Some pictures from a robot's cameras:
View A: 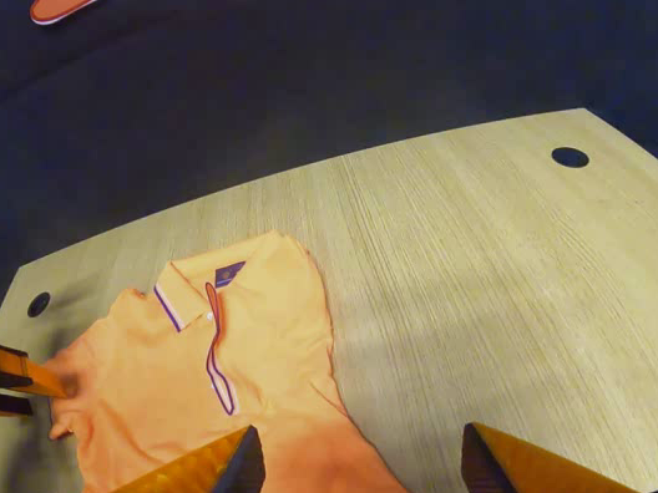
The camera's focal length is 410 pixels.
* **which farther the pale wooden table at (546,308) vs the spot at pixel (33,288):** spot at pixel (33,288)
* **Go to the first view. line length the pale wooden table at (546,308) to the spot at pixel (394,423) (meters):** 0.172
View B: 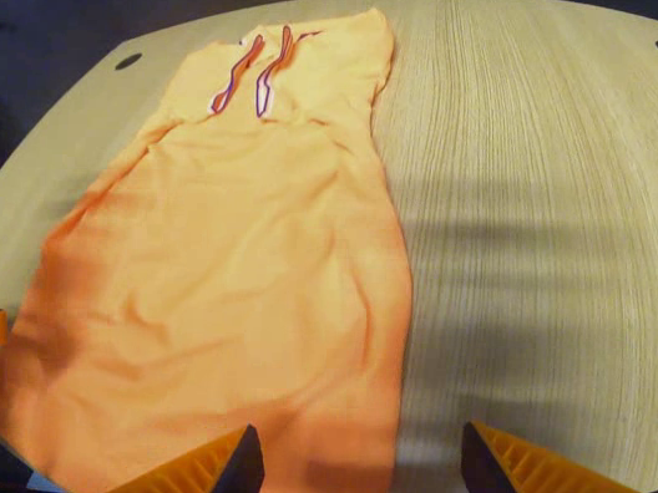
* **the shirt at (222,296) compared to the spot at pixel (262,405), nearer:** spot at pixel (262,405)
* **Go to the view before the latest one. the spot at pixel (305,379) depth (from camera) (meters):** 0.300
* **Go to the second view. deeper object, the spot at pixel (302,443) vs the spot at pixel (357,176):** spot at pixel (357,176)
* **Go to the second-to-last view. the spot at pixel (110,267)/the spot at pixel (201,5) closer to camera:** spot at pixel (201,5)
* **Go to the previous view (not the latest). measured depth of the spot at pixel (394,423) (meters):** 0.266
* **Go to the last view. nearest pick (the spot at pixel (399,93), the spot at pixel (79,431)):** spot at pixel (79,431)
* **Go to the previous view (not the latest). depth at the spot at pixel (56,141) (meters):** 0.449
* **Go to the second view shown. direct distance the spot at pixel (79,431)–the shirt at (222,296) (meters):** 0.143
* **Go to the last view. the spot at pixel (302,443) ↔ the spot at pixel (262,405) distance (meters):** 0.031
